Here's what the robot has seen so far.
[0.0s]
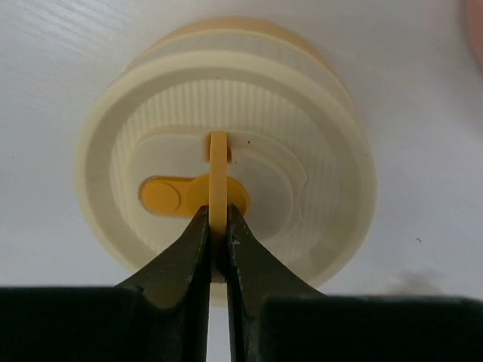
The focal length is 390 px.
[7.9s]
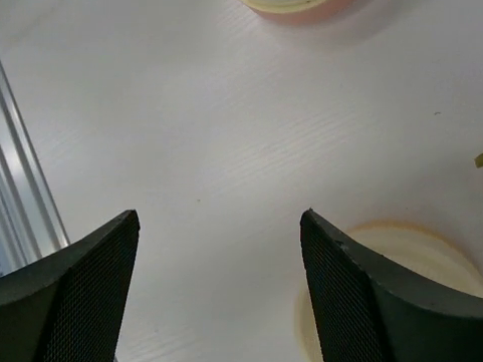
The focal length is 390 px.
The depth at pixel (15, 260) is 42.7 centimetres.
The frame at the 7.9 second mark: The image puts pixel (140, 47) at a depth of 35.3 centimetres.
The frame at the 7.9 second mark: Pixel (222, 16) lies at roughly 32.2 centimetres from the camera.
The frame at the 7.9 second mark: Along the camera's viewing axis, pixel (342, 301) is 10.2 centimetres out.
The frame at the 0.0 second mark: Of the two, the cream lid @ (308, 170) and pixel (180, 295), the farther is the cream lid @ (308, 170).
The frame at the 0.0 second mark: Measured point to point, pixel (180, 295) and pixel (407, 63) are 16.4 centimetres apart.
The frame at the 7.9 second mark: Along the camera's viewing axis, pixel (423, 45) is 27.2 centimetres out.
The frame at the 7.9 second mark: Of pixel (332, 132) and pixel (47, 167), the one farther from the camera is pixel (47, 167).
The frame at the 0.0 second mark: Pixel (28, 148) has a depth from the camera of 22.1 centimetres.
